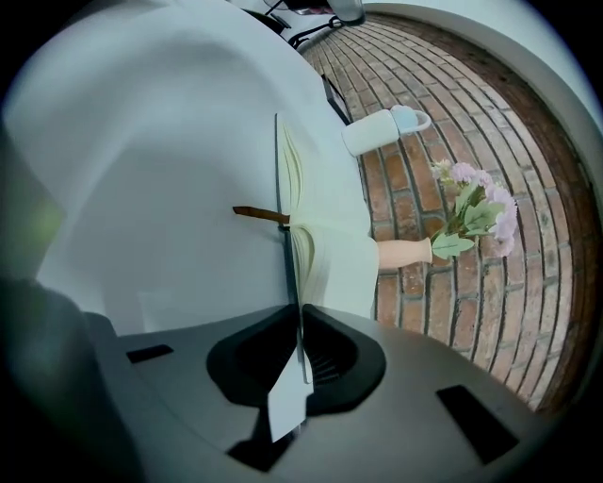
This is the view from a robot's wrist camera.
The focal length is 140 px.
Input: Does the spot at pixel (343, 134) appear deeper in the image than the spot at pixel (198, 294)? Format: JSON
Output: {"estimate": true}
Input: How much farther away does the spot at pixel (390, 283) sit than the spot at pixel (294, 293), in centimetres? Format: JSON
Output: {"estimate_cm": 16.0}
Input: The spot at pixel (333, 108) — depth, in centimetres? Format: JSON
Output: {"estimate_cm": 31.8}
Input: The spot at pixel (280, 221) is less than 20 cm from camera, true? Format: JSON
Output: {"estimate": true}
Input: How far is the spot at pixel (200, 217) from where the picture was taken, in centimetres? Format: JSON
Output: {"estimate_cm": 7.4}
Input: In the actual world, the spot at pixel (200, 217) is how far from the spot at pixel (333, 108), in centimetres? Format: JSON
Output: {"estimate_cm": 45.2}
